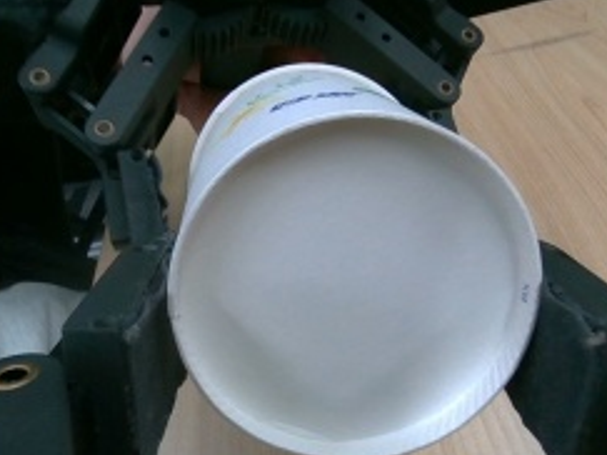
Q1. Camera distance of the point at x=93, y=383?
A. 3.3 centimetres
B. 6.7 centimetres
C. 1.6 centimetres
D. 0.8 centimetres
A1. B

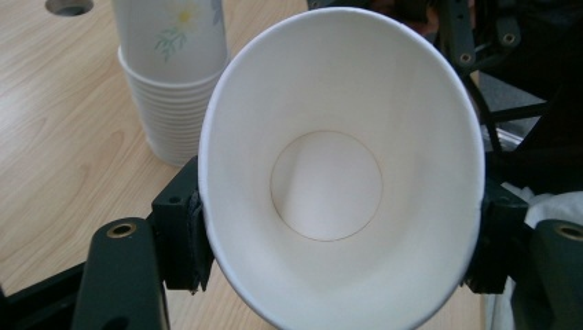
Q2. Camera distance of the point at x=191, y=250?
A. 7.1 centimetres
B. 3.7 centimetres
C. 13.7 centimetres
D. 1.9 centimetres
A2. A

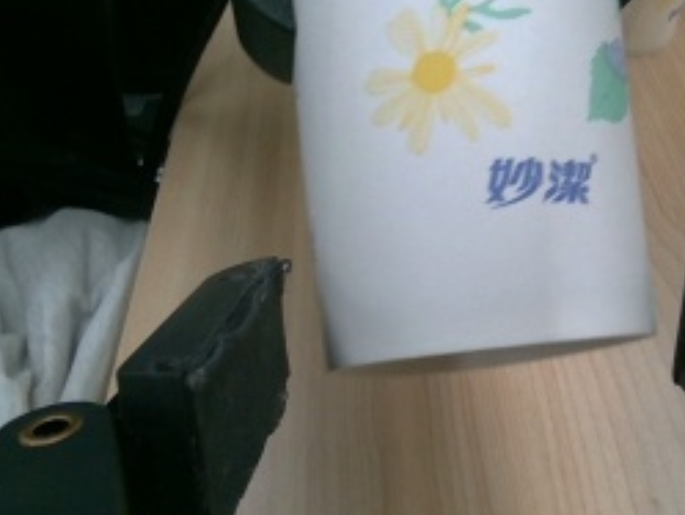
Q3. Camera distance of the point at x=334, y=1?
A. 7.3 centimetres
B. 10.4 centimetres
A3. B

